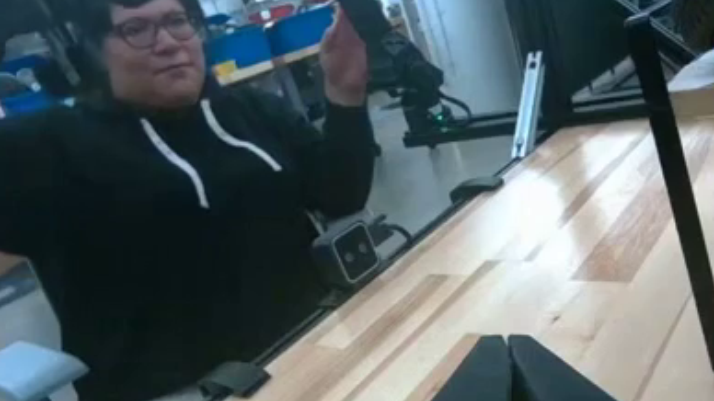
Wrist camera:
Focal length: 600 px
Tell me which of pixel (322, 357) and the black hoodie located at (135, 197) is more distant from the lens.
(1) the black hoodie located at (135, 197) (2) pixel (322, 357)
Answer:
1
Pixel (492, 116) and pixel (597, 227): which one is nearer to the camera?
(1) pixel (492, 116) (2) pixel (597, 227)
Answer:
2
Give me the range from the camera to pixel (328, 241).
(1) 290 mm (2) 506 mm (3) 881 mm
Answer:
2
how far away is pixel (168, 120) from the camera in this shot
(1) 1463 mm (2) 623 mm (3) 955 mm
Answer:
2
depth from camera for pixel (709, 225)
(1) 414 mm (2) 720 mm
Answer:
1
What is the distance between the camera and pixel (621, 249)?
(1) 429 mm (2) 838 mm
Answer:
1
